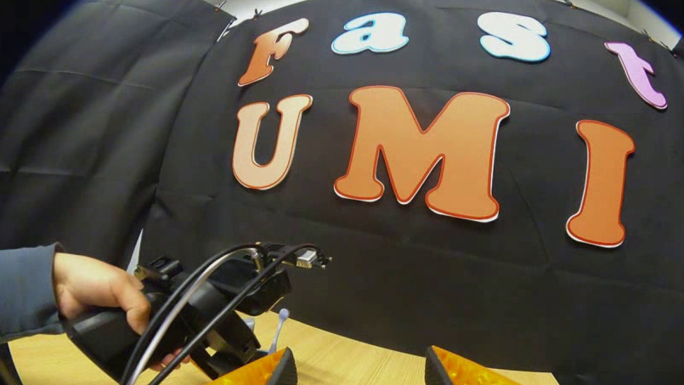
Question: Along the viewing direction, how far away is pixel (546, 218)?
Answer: 37.9 cm, roughly.

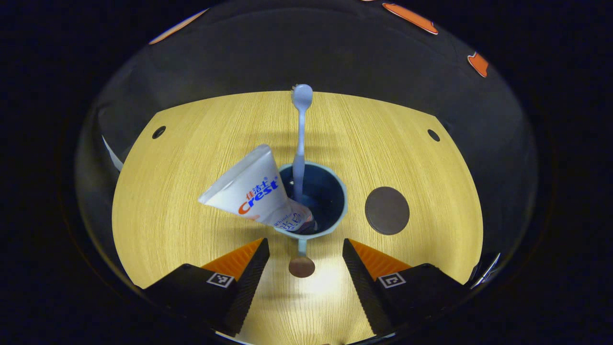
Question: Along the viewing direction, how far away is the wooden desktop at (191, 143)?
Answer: 29.2 cm, roughly.

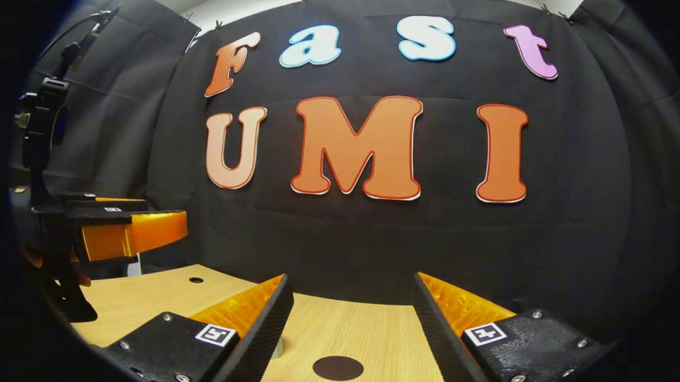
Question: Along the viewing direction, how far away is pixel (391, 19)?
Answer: 53.2 cm, roughly.

